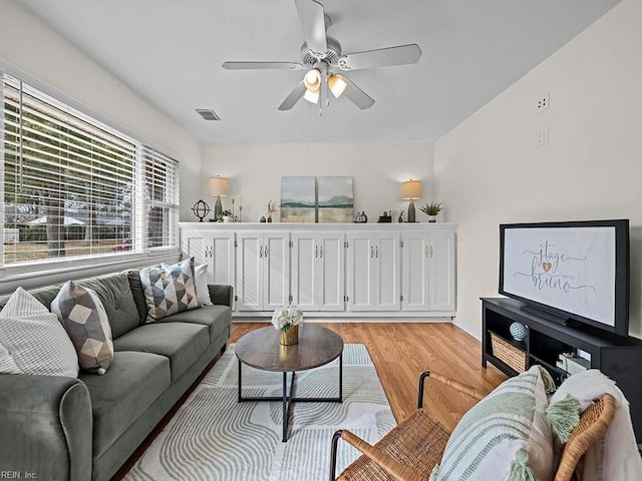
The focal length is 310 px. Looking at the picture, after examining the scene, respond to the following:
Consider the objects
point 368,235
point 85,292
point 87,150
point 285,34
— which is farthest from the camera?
point 368,235

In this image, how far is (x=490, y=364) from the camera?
9.05 ft

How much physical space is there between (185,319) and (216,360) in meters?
0.56

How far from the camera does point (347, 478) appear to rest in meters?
1.01

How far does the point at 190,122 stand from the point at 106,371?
9.72ft

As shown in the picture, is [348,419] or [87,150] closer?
[348,419]

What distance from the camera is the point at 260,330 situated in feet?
7.86

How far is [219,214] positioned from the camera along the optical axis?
13.9 ft

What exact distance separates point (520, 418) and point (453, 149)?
3731 mm

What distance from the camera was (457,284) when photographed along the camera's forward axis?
13.0 feet

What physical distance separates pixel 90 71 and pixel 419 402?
3.15 meters

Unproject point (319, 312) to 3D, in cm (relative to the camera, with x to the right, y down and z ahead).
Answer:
(-2, 93, 401)

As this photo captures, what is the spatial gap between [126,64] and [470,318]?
13.6ft

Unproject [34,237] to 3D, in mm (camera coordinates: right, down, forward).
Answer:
(-1832, -16, 1970)

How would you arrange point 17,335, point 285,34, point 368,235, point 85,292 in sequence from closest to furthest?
1. point 17,335
2. point 85,292
3. point 285,34
4. point 368,235

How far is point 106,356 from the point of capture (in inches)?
63.1

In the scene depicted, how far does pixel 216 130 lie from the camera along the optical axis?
3.92 meters

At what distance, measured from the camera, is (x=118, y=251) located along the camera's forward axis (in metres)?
2.83

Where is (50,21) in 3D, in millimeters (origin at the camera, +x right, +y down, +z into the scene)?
(-1717, -1392, 1955)

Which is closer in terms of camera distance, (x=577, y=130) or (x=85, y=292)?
(x=85, y=292)

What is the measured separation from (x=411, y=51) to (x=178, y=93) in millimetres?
2200

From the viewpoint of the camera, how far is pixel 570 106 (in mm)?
2148

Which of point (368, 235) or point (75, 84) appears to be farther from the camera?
point (368, 235)
